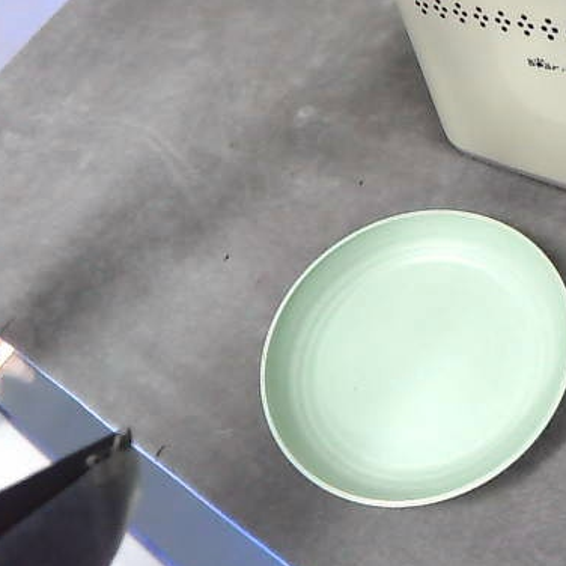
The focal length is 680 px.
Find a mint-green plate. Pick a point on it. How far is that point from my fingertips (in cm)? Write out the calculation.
Where the fingertips would meet: pixel (377, 448), depth ≈ 13.4 cm
Mint-green plate: pixel (417, 356), depth ≈ 42.8 cm
Ahead = object depth - fingertip depth = 42.8 - 13.4 = 29.4 cm
Right of the fingertips ≈ 2.5 cm
Down from the fingertips ≈ -0.1 cm
Total distance = sqrt(ahead^2 + right^2 + down^2) = sqrt(29.4^2 + 2.5^2 + (-0.1)^2) = 29.5 cm
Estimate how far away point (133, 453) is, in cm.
12.5
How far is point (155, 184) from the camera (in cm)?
60.9
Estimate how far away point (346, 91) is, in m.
0.581
